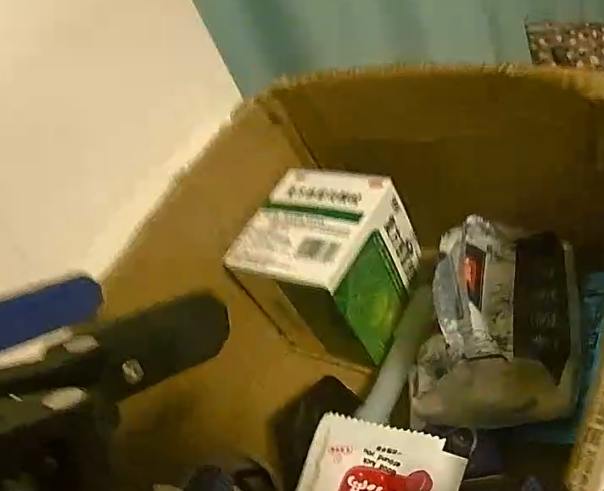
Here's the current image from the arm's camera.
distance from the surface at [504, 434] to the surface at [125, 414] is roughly twenty centimetres
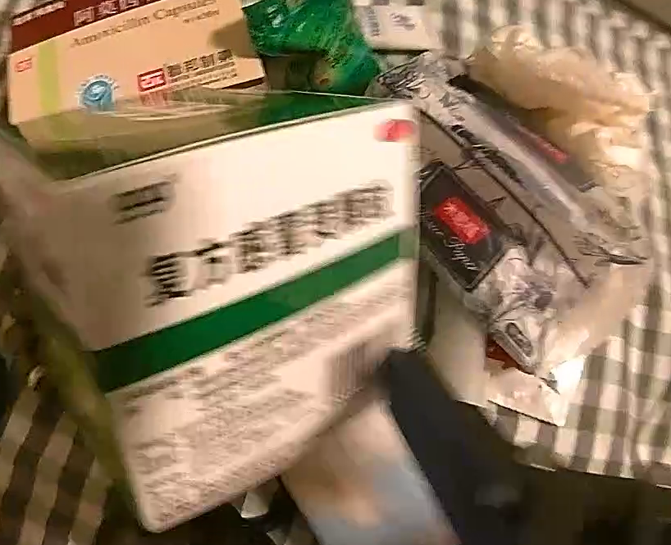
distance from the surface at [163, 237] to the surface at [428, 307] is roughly thirteen centimetres
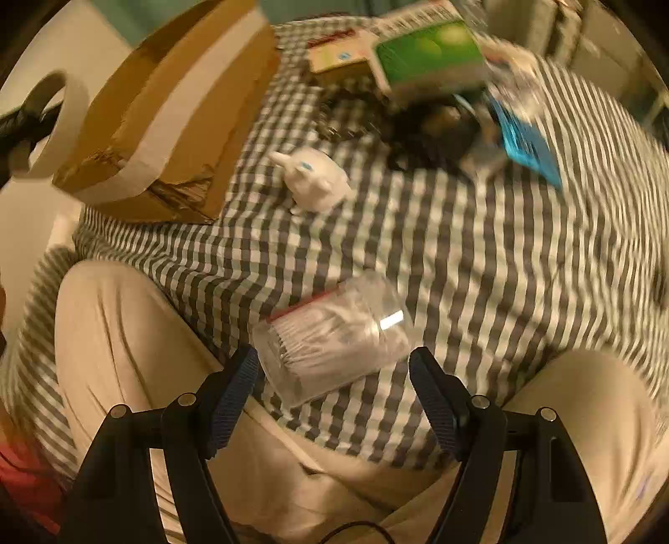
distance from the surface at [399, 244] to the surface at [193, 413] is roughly seventeen centimetres
